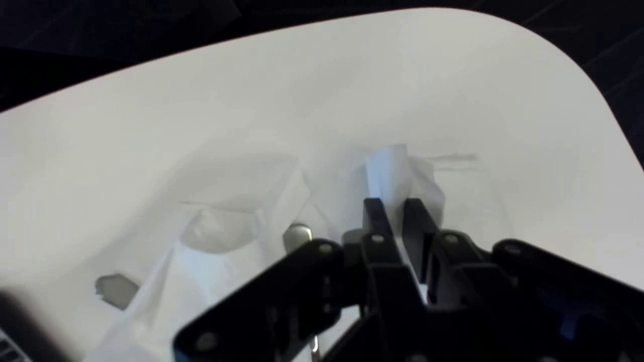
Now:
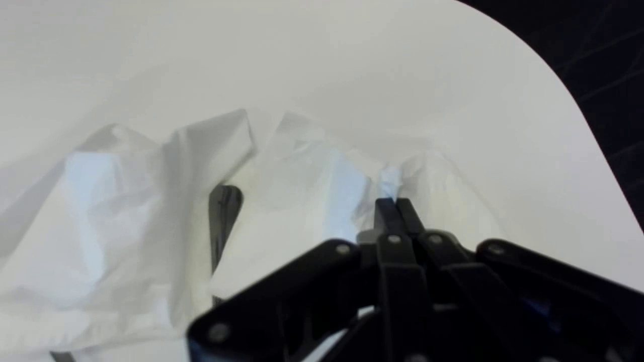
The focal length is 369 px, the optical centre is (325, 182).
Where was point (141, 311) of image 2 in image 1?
hidden
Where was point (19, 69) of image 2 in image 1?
[106, 165]
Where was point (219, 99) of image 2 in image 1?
[275, 156]
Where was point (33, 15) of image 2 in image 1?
[101, 117]
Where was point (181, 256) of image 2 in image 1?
hidden
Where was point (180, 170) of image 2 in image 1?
[269, 244]
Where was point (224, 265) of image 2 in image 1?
hidden
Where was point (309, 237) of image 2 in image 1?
hidden
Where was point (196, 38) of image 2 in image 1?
[244, 106]
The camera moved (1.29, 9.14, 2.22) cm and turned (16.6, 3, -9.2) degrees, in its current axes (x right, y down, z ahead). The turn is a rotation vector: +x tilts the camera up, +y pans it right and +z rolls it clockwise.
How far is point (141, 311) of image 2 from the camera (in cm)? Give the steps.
In image 1: hidden, so can't triangulate
Depth by eye ≈ 18.6 cm
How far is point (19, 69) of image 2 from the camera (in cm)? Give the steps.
In image 1: (106, 165)
Lens distortion: small
Corrected for the turn = (106, 165) rotated by (-16.6, -3, 9.2) degrees = (72, 236)
Shift in y = 236 − 69 = 167 px
Pixels from centre = 236 − 182 = 54 px
Depth = (focal length × move down − pixels from centre × move ahead) / shift = (369 × 9.14 − 54 × 2.22) / 167 = (3372.66 − 119.88) / 167 = 3252.78 / 167 = 19.5 cm
